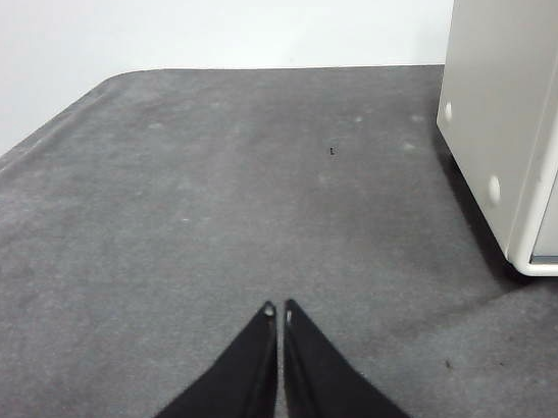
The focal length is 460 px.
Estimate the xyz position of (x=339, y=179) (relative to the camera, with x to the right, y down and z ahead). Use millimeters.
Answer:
(54, -26, 414)

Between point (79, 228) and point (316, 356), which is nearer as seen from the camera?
point (316, 356)

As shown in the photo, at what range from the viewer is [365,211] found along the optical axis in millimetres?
371

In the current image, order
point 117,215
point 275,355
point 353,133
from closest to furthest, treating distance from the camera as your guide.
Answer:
point 275,355
point 117,215
point 353,133

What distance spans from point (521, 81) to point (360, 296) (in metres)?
0.152

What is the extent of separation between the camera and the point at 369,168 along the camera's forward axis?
429 mm

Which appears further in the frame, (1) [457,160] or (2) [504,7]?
(1) [457,160]

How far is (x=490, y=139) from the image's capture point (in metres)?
0.290

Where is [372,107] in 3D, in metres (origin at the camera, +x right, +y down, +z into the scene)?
(0.112, -0.121, 0.552)

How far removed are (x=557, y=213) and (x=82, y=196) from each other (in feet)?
1.193

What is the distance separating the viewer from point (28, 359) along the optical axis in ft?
0.868

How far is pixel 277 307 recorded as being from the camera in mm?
288

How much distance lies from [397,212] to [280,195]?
9.9 cm

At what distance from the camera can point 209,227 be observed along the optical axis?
1.191 ft

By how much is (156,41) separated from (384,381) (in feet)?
1.996

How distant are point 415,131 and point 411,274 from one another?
9.20 inches

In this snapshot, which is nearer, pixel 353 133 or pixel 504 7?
pixel 504 7

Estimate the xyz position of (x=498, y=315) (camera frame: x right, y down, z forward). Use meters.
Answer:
(0.128, 0.062, 0.272)

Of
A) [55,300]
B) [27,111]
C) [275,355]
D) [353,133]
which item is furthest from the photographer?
[27,111]

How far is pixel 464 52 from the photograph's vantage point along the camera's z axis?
1.124 ft

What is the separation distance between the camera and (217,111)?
1.867 feet

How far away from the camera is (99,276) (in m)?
0.321

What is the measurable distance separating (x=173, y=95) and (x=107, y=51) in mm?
160
